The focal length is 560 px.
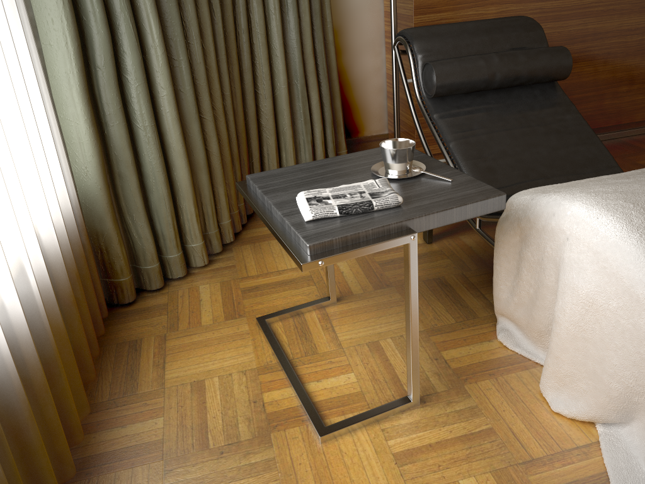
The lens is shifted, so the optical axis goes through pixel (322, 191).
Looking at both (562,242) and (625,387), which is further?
(562,242)

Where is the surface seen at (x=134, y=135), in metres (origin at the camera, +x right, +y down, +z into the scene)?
(-0.64, -0.19, 1.89)

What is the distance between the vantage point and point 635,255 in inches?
44.5

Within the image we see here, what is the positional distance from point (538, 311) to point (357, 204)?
1.97 feet

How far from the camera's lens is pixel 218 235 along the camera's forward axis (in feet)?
7.30

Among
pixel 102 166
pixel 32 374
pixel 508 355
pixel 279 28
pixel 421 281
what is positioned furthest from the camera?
pixel 279 28

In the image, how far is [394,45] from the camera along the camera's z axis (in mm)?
2281

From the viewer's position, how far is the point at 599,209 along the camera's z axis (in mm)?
1248

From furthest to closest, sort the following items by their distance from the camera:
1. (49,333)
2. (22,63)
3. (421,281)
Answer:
(421,281), (22,63), (49,333)

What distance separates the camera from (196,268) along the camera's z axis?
7.14ft

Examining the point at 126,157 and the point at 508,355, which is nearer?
the point at 508,355

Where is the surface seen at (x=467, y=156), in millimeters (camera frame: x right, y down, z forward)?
(497, -121, 1913)

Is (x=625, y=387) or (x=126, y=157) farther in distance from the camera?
(x=126, y=157)

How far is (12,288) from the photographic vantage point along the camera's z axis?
1.07m

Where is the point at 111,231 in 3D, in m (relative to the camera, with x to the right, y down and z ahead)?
(-0.70, 0.13, 1.85)

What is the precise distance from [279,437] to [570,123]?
58.8 inches

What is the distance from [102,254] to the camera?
1.88 m

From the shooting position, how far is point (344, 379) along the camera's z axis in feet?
5.03

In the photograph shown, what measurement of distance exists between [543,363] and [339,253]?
29.2 inches

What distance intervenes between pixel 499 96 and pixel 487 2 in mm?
837

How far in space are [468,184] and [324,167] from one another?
1.37 ft

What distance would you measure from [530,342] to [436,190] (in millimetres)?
556

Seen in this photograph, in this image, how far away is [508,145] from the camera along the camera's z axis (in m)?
1.96
